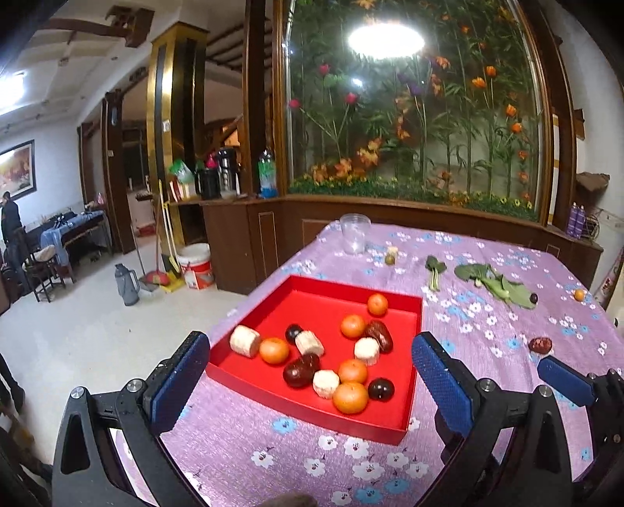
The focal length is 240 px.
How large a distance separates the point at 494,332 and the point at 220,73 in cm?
465.6

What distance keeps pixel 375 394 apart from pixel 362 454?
6.8 centimetres

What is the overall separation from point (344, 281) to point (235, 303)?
1.412 meters

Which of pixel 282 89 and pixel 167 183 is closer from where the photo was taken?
pixel 282 89

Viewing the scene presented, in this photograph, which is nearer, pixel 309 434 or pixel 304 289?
pixel 309 434

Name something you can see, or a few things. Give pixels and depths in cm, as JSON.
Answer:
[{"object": "red tray", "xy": [413, 312], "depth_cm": 35.8}]

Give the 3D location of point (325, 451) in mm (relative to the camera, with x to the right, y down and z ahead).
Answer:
(13, 176, 173)

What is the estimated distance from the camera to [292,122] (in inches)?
54.78

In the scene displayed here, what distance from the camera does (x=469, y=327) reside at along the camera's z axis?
0.307 meters

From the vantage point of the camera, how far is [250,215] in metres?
1.520

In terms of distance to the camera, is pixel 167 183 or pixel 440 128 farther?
pixel 167 183

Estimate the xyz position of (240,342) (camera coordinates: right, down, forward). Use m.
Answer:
(-0.089, 0.099, 0.280)

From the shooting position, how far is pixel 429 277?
464 millimetres

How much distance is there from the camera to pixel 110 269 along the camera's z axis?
7.508 ft

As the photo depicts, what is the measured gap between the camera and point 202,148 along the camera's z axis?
1.894 metres

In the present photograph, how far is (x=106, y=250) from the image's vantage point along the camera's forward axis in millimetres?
2871

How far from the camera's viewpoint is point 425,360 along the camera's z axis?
8.9 centimetres

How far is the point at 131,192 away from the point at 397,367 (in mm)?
4931
